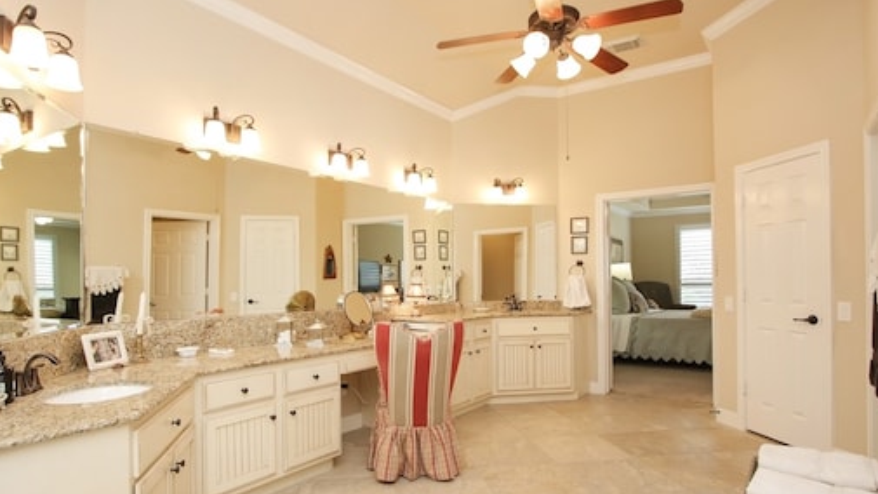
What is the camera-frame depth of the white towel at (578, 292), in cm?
491.8
